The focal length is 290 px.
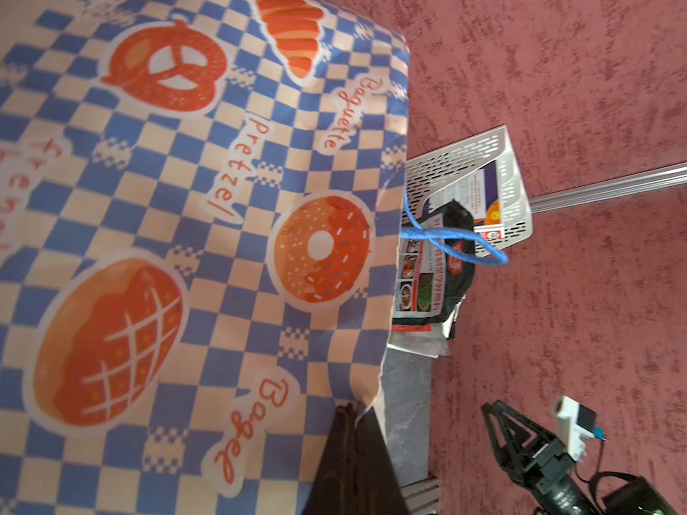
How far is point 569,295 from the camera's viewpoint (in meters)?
0.731

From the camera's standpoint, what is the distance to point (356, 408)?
0.300ft

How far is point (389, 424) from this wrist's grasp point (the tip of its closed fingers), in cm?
62.0

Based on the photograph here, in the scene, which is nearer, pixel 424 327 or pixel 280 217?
pixel 280 217

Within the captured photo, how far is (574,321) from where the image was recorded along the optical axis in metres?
0.706

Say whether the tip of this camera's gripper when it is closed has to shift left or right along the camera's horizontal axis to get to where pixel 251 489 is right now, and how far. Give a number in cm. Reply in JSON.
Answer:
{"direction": "left", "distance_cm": 3.4}

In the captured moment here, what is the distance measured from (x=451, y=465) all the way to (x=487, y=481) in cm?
9.1

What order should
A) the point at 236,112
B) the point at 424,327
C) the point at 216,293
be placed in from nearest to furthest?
the point at 216,293, the point at 236,112, the point at 424,327

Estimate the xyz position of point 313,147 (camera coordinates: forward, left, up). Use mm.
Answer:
(147, 15, 52)

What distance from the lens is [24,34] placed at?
13.1 cm

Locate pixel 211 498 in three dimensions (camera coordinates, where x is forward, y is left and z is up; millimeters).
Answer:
(93, 41, -71)

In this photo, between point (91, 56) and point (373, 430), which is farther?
point (91, 56)

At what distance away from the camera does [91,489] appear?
8.9 centimetres

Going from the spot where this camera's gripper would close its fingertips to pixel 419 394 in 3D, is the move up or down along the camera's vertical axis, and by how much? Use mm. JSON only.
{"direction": "down", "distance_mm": 288}

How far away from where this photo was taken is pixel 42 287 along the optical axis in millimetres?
102

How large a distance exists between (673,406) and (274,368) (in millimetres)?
861

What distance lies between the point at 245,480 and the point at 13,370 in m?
0.078

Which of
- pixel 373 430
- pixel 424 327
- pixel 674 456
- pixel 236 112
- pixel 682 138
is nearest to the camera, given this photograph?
pixel 373 430

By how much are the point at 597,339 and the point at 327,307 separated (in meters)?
0.839

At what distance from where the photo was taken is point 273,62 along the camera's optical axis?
157mm

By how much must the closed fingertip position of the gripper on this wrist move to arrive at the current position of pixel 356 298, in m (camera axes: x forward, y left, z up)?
(0.021, -0.001, 0.034)

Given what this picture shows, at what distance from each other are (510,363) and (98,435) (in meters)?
0.878

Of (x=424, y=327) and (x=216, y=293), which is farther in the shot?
(x=424, y=327)

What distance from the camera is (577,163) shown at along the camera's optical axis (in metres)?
0.699

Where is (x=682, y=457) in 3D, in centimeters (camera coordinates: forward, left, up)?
(52.9, -65.4, -36.0)

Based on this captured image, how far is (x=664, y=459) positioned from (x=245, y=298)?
86.9 cm

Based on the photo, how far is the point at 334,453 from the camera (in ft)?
0.237
